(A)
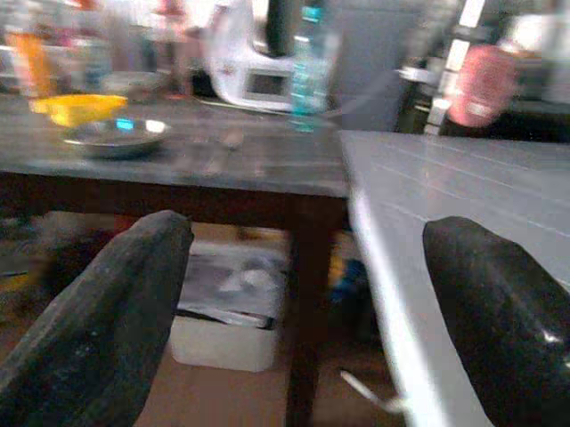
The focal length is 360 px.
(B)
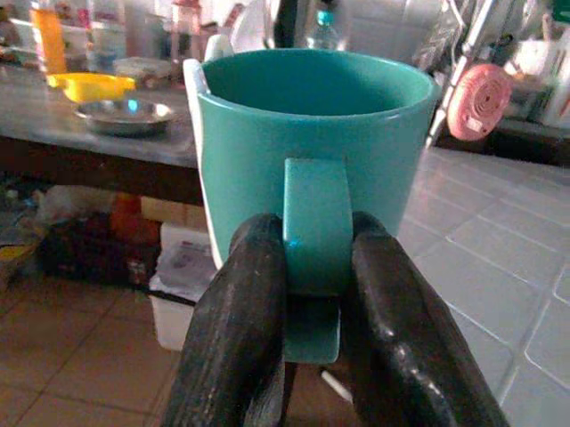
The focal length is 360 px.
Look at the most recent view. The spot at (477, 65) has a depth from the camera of seven hundred thirty-five millimetres.
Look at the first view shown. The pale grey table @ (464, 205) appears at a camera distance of four hundred fifty-seven millimetres.
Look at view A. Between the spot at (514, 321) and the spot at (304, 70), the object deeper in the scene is the spot at (304, 70).
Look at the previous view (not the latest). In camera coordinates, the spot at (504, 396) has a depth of sixty-six millimetres.
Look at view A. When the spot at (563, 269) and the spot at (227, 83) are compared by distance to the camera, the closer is the spot at (563, 269).
